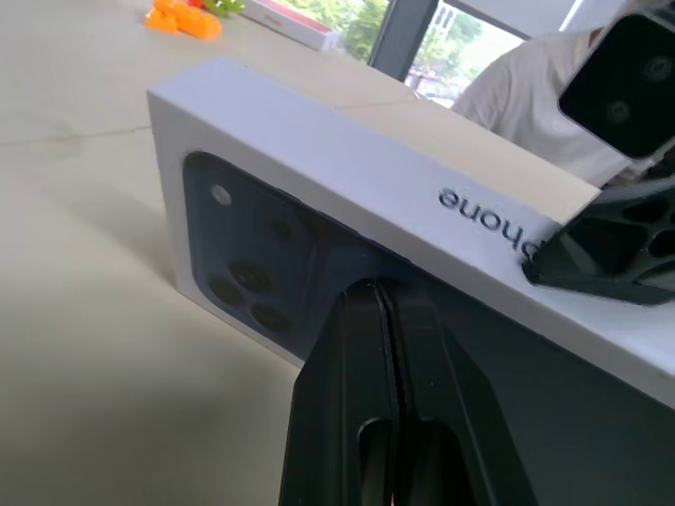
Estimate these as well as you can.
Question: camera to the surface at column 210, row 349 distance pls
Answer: 146 millimetres.

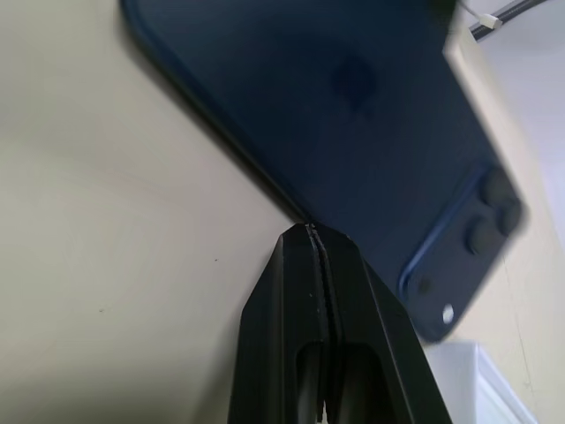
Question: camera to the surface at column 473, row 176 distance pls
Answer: 164 millimetres.

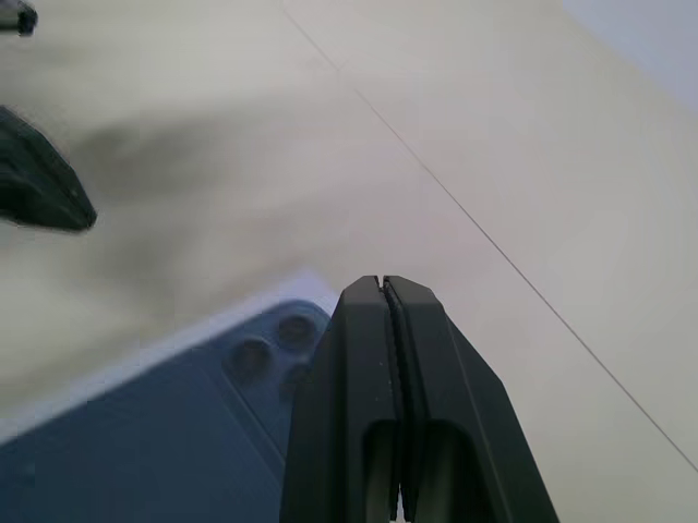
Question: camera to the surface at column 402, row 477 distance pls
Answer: 64 millimetres.

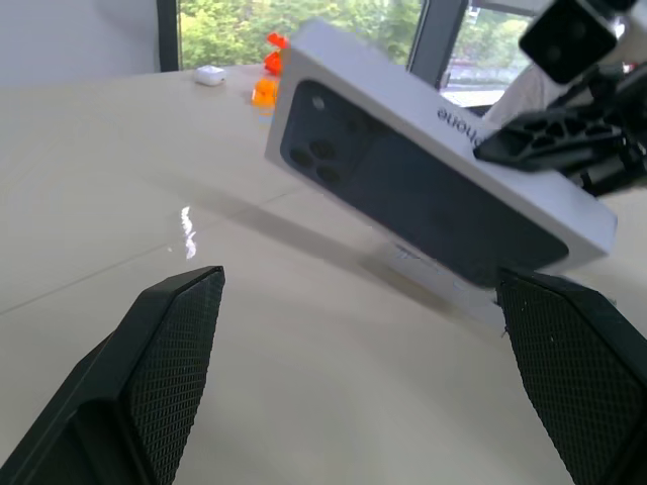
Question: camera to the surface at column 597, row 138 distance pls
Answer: 186 millimetres.

